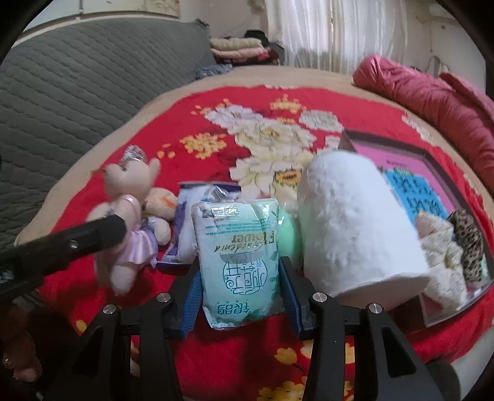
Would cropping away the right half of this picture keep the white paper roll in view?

No

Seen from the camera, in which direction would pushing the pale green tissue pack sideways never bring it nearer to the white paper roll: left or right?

Left

